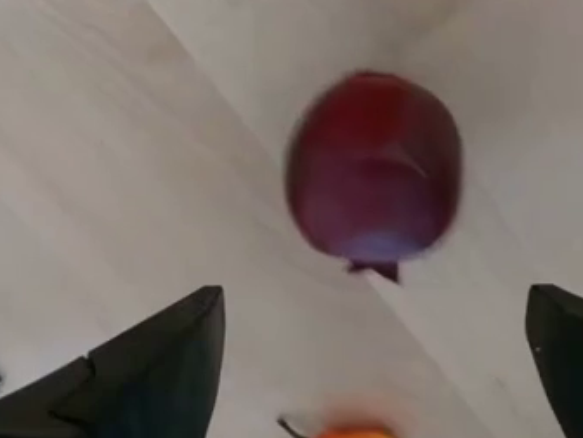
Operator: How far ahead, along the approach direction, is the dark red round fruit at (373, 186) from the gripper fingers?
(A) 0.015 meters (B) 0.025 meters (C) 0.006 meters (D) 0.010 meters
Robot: B
